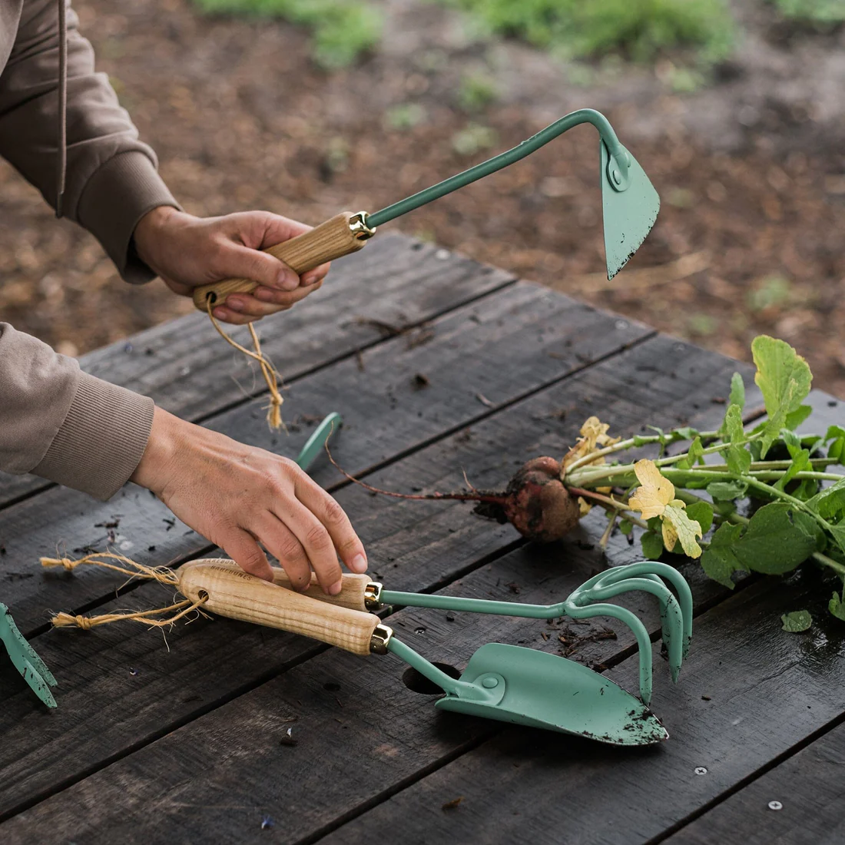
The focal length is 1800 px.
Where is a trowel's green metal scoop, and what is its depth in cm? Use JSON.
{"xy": [541, 694], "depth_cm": 117.5}
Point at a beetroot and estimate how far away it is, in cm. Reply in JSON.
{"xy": [516, 501], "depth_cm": 133.2}
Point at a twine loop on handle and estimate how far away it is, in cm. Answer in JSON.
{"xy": [130, 572], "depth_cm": 127.5}
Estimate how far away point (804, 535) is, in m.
1.252
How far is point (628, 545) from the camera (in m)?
1.345
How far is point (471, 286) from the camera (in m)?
1.740
